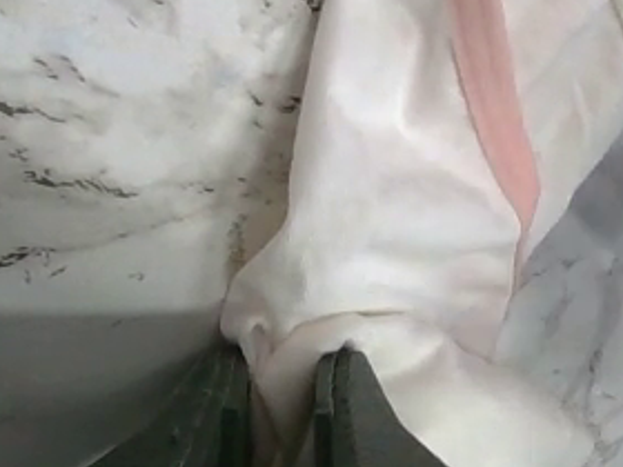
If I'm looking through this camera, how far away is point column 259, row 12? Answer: Approximately 12.6 cm.
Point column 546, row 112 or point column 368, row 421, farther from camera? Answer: Point column 546, row 112.
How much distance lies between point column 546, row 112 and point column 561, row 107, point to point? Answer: Approximately 0.6 cm.
